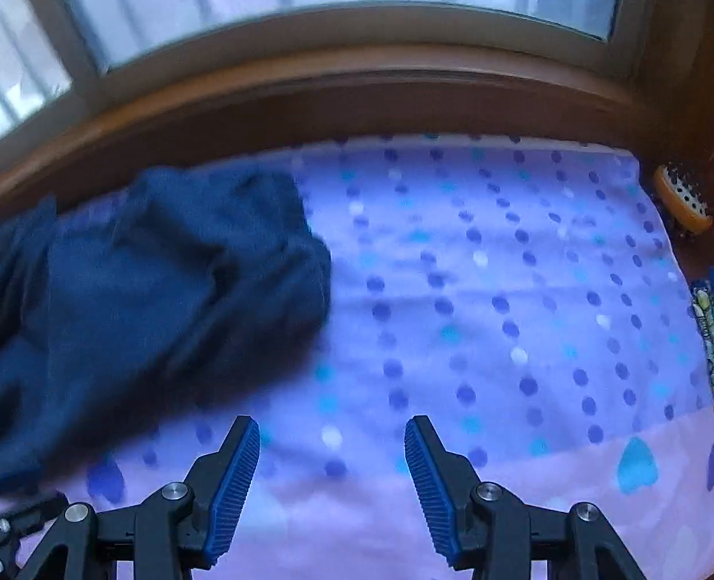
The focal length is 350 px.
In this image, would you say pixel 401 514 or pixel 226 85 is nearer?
pixel 401 514

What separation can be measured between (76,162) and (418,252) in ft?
1.27

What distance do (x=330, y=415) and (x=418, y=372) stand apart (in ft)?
0.20

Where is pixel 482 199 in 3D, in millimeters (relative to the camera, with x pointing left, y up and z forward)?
(-109, 80, 286)

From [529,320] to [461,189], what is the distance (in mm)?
130

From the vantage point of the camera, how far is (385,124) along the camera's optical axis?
31.4 centimetres

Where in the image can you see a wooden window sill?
[321, 97]

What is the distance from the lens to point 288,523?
0.563 ft

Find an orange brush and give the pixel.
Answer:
[681, 200]

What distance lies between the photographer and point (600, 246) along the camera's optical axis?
262mm

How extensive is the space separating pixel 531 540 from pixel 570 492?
0.17 metres

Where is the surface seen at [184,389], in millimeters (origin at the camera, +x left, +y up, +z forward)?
(118, -66, 213)

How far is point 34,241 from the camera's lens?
24.0cm

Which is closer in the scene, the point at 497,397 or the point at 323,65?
the point at 497,397

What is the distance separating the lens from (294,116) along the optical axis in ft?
1.00

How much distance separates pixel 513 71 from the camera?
0.922ft

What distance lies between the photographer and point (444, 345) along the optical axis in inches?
8.87

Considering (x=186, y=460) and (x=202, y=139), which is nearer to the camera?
(x=186, y=460)

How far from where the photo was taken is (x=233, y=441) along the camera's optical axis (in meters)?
0.09
